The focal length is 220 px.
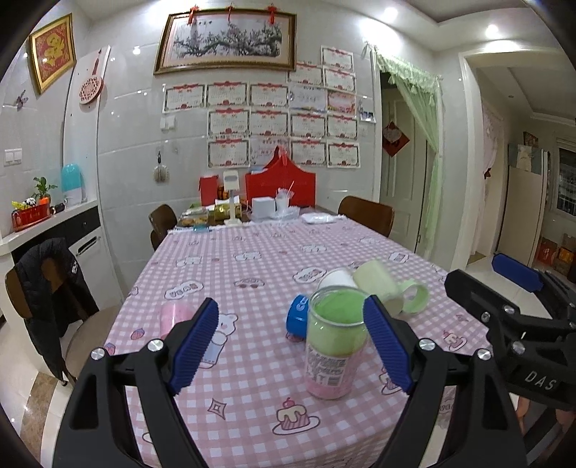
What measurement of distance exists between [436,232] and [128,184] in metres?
2.867

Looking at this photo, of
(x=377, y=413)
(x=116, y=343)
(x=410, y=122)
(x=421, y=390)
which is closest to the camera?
(x=421, y=390)

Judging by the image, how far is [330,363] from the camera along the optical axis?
0.638 ft

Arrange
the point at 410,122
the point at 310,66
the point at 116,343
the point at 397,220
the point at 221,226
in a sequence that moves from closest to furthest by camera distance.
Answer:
the point at 116,343
the point at 221,226
the point at 310,66
the point at 410,122
the point at 397,220

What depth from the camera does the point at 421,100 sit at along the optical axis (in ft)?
4.961

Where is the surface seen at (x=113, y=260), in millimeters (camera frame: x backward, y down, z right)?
(-1237, 141, -1284)

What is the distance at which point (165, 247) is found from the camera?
685 millimetres

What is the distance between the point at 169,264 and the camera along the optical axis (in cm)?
57.2

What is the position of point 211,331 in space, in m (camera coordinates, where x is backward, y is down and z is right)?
(-0.100, 0.045, -0.039)

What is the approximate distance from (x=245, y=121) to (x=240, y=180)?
39.8cm

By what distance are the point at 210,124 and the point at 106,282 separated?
50.17 inches

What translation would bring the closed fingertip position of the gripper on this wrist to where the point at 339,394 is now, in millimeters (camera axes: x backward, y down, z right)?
(-86, 150, 60)

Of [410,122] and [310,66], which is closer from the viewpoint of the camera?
[310,66]

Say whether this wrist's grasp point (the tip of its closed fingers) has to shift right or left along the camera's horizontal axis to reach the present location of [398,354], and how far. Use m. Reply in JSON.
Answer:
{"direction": "right", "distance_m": 0.042}

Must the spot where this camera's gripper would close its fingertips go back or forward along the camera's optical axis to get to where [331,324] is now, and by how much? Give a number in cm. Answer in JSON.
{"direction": "forward", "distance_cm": 5.1}

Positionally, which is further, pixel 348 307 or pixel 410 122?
pixel 410 122

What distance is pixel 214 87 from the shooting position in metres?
1.107

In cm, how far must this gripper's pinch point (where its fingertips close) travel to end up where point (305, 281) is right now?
38.1

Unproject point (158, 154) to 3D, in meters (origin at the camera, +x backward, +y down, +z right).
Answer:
(-1.150, -0.542, -0.827)

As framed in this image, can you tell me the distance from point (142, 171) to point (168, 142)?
25.3 cm

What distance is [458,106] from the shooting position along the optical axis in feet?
4.734

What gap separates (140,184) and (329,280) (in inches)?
53.75

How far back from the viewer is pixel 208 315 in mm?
99

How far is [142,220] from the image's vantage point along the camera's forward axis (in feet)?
4.077

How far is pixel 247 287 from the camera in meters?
0.474

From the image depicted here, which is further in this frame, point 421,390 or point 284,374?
point 284,374

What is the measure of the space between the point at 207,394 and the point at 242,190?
4.217ft
